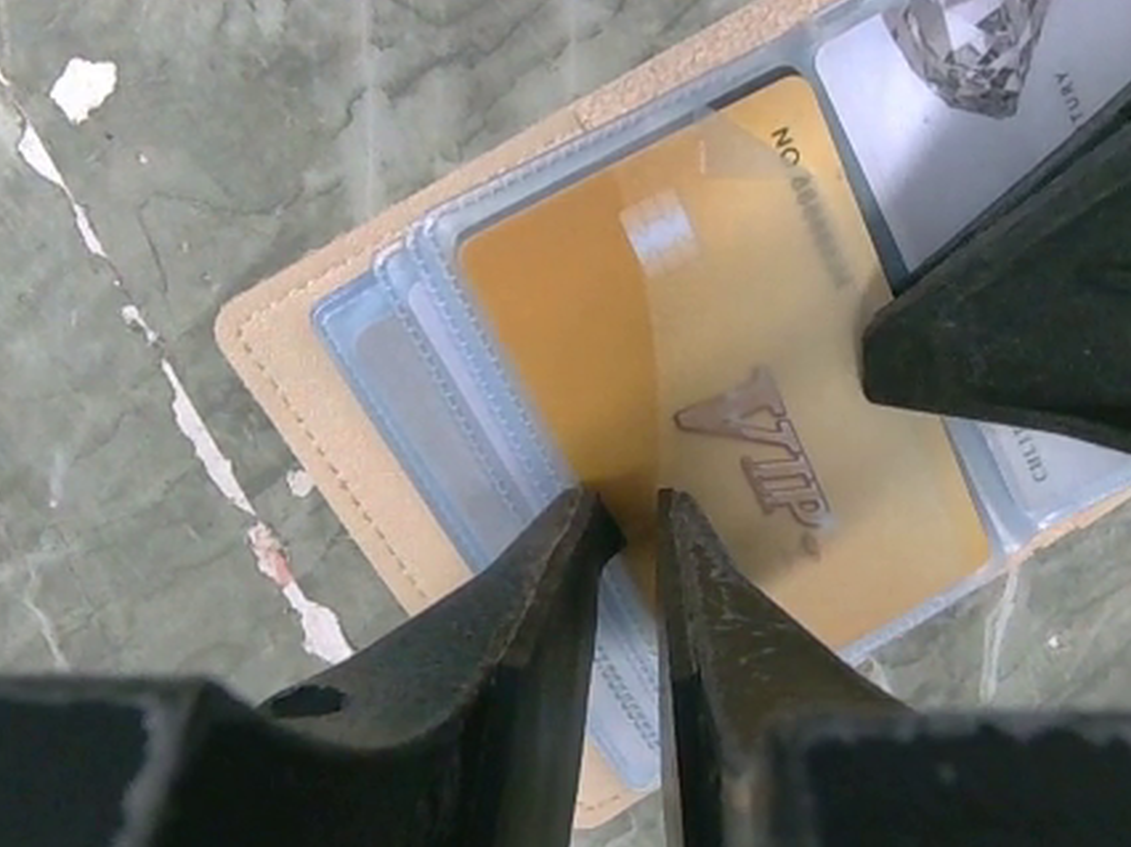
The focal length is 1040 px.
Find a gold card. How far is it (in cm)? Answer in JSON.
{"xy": [678, 304], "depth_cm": 15.1}
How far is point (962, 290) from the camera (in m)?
0.137
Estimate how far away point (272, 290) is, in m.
0.145
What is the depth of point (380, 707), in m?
0.077
